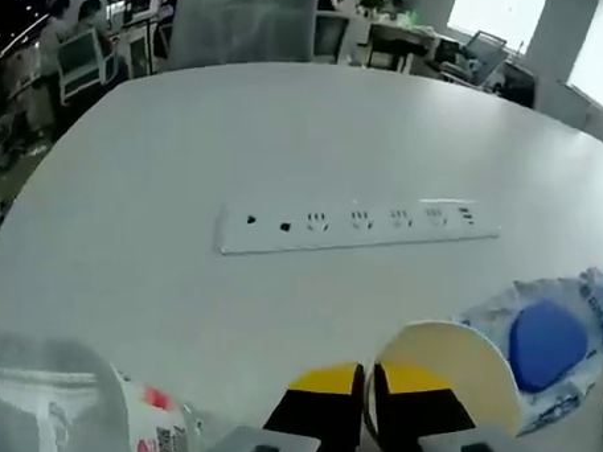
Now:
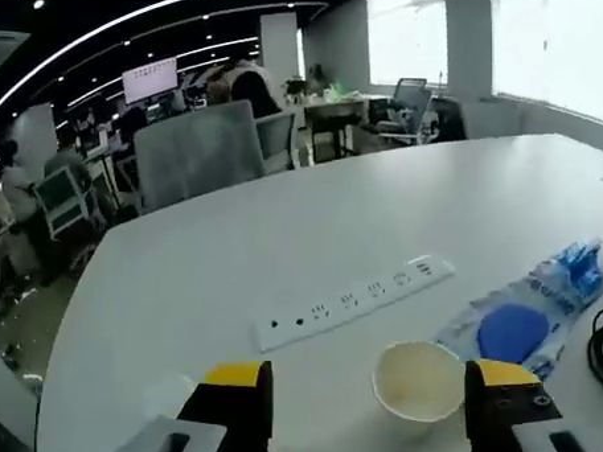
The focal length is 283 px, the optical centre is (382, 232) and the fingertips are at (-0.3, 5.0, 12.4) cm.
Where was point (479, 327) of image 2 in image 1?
[515, 318]
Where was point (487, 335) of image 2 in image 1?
[524, 333]
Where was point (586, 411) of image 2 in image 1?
out of view
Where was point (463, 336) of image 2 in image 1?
[498, 324]
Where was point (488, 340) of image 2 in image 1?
[524, 341]
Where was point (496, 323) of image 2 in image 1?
[536, 322]
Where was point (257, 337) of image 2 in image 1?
[223, 230]
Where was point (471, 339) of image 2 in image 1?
[505, 331]
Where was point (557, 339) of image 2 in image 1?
[591, 369]
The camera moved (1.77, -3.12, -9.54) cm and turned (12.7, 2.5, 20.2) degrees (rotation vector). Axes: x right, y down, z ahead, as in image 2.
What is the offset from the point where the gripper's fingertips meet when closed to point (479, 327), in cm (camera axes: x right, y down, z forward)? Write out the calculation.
Match in image 1: (515, 318)
Lens distortion: too large to triangulate
Estimated depth ~ 30.2 cm
Right of the camera ~ 11.3 cm
Down from the camera ~ 11.0 cm
Offset = (right, down, depth) - fingertips = (11.3, 11.0, 30.2) - (-0.3, 5.0, 12.4) = (11.6, 6.0, 17.8) cm
Between the fingers? no
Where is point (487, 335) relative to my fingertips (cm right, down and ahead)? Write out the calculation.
Match in image 1: (524, 333)
Lens distortion: too large to triangulate
Estimated depth ~ 28.4 cm
Right of the camera ~ 11.6 cm
Down from the camera ~ 11.4 cm
Offset = (right, down, depth) - fingertips = (11.6, 11.4, 28.4) - (-0.3, 5.0, 12.4) = (11.9, 6.4, 16.0) cm
Between the fingers? no
